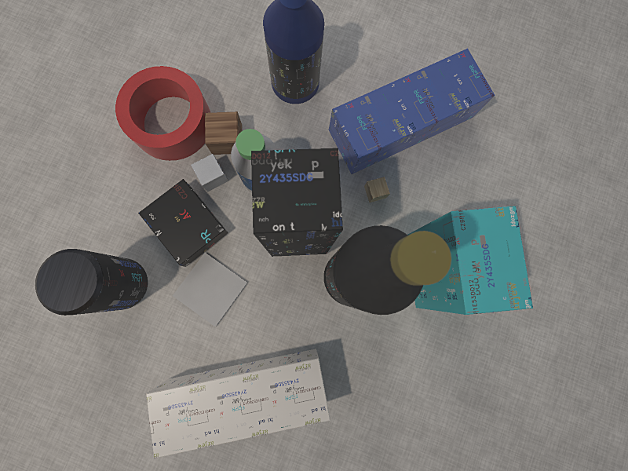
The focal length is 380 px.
**Question:** Distance from the can at <89, 282> to the tile at <209, 289>, in cm? A rough figure will do.
**Answer:** Roughly 15 cm.

**Question:** Find the distance between the cube at <377, 189> and the camera. Give it in cm. A rough figure will do.
**Answer:** Roughly 50 cm.

**Question:** the can at <89, 282> or the box at <409, 111> nearer to camera
**Answer:** The can.

